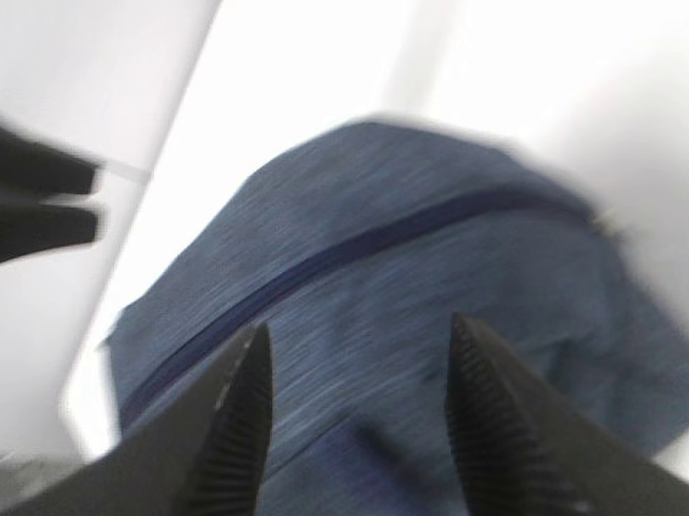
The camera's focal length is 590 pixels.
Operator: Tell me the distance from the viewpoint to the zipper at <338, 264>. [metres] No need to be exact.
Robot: Roughly 0.20 metres from the viewpoint.
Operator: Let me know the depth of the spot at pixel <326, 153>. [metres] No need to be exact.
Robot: 0.22 metres.
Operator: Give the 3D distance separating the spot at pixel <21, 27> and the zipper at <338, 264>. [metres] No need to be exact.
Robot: I'd say 0.73 metres.
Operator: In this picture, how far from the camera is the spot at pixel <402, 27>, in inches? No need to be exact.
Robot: It's about 21 inches away.
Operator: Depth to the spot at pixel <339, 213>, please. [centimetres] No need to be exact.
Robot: I'd say 20 centimetres.
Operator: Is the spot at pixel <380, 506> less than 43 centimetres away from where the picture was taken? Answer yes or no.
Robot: yes
